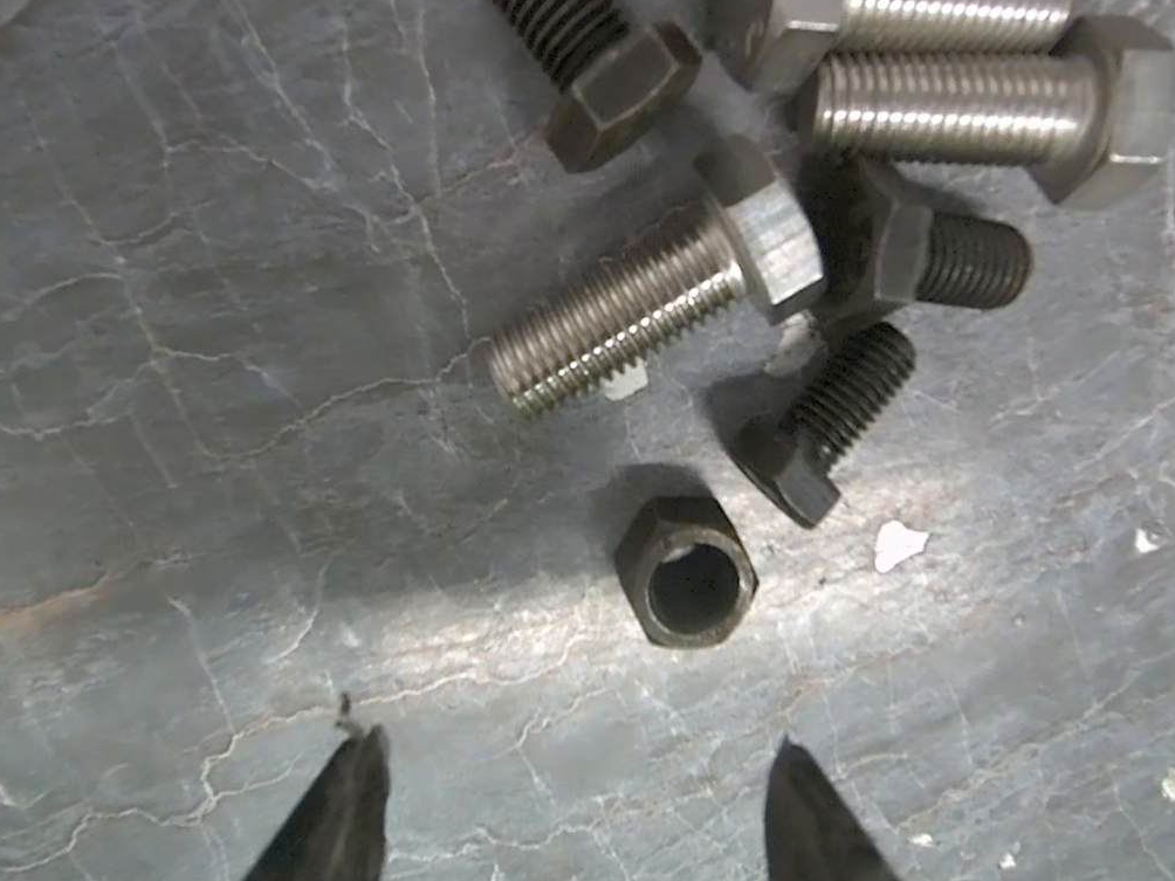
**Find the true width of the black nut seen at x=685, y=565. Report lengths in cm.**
1.9 cm

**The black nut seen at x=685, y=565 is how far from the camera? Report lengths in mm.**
129 mm

